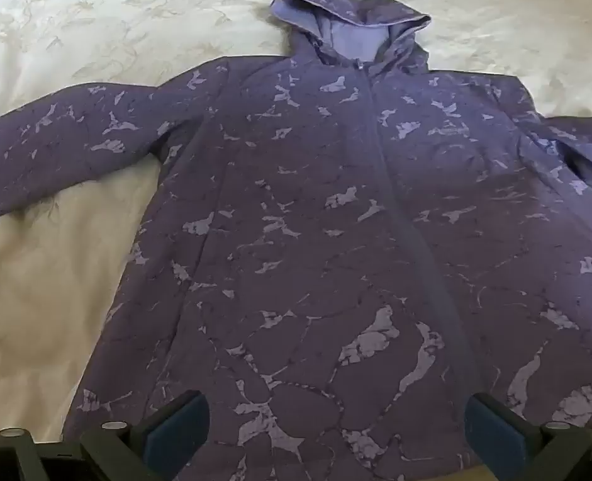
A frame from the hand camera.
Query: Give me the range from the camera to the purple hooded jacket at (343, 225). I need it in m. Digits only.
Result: 0.36
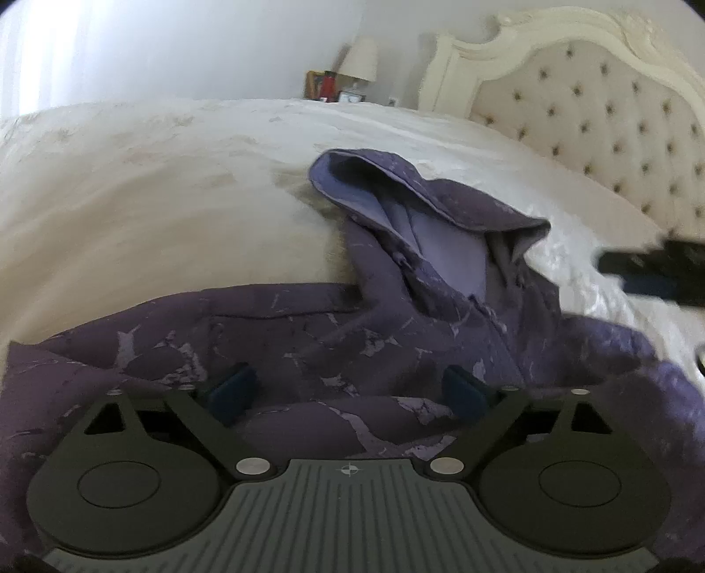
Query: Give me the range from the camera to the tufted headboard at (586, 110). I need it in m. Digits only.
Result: 0.86
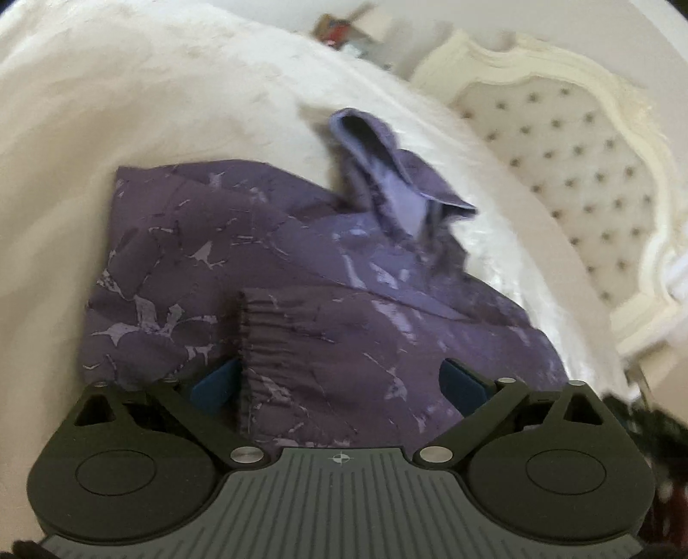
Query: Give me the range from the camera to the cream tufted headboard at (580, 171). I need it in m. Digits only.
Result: 1.02
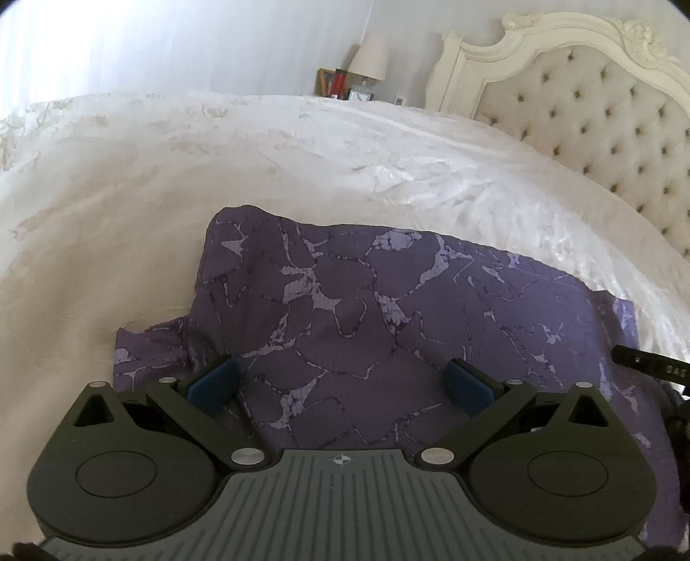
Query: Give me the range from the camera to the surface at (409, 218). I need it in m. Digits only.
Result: 0.33
